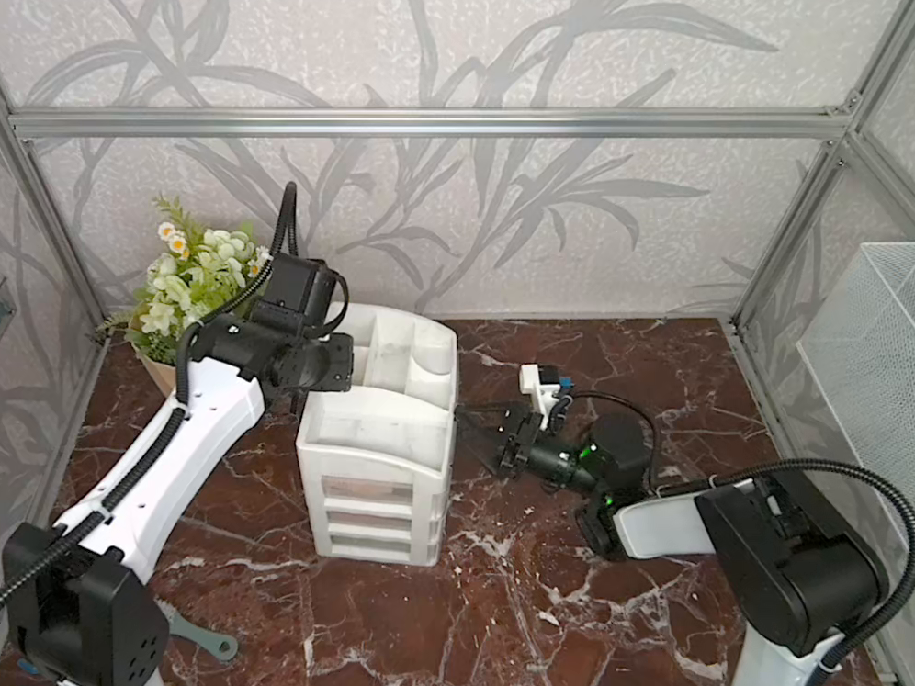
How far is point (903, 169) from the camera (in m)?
0.90
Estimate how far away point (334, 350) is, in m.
0.75
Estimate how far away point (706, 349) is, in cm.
119.6
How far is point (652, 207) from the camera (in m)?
1.10
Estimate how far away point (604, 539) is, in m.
0.76
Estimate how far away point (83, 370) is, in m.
1.22
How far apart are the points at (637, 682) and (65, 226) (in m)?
1.07
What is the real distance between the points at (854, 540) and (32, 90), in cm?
108.7
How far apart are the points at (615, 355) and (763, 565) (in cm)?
69.2
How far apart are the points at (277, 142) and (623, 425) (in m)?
0.65
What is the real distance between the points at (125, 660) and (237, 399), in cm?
20.2
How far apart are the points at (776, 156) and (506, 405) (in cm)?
62.9
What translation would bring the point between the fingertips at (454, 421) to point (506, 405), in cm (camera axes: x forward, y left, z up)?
-5.8, -5.7, 2.2
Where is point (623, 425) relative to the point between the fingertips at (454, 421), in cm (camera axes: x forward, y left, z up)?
-10.7, -17.8, 0.2
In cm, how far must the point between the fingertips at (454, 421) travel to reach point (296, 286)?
31.8
